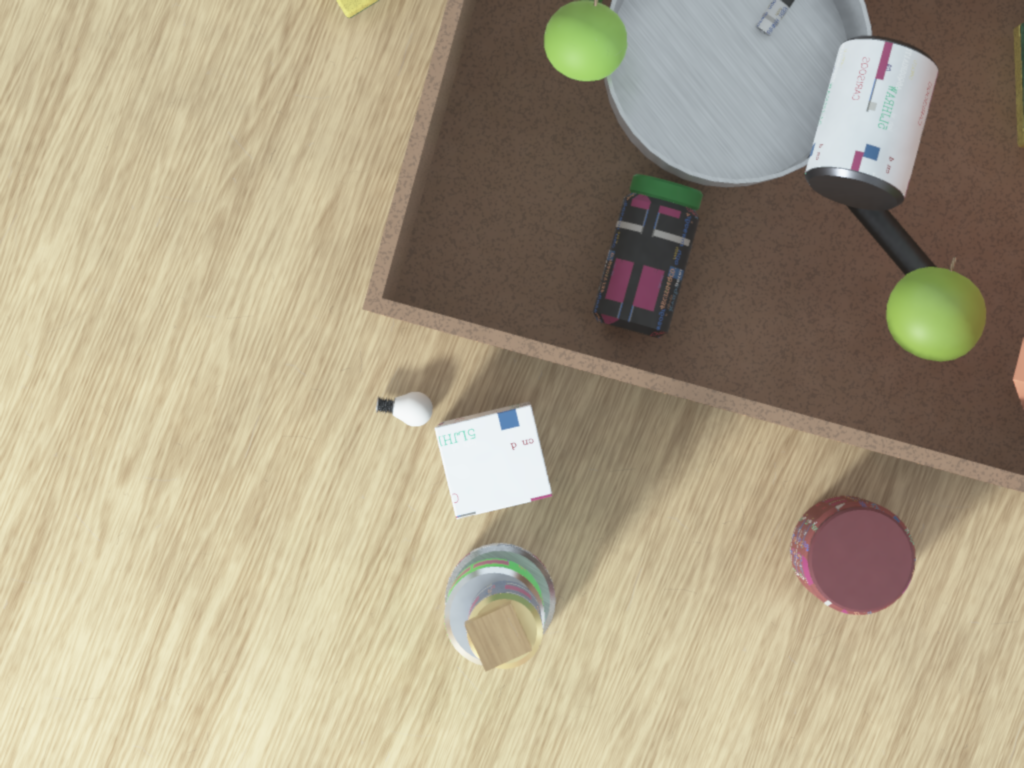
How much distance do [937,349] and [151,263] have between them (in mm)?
624

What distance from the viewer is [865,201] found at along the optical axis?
241.5 centimetres

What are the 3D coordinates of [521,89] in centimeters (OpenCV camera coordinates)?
(0.7, -22.9, 257.8)

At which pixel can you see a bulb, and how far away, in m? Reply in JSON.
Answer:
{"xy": [407, 408], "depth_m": 2.558}

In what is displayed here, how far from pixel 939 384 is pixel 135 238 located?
0.64 m

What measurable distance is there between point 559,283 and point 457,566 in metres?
0.23

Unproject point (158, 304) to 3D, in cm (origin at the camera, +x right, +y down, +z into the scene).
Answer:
(-27.5, -6.2, 258.2)

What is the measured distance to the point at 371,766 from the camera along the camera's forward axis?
101.79 inches

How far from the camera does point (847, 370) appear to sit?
2.58 m

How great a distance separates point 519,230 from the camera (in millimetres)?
2579

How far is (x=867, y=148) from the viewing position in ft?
7.79

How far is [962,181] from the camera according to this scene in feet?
8.46

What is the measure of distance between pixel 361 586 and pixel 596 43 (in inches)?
18.77

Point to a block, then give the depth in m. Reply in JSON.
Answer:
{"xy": [498, 636], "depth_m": 2.270}

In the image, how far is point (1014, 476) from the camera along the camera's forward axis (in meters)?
2.36

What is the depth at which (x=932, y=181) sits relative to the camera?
2.58m
